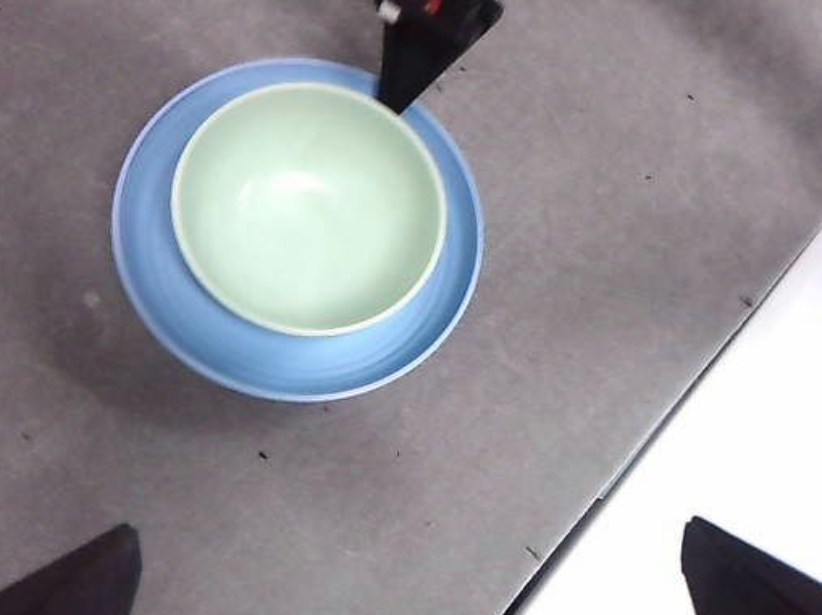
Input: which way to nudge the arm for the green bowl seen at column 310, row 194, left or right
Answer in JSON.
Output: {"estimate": "left"}
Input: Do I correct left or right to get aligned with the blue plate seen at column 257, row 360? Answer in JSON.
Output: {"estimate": "left"}
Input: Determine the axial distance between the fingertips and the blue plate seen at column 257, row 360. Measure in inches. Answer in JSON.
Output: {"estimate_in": 10.1}
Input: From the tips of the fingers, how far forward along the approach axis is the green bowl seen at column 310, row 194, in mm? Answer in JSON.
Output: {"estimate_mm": 336}
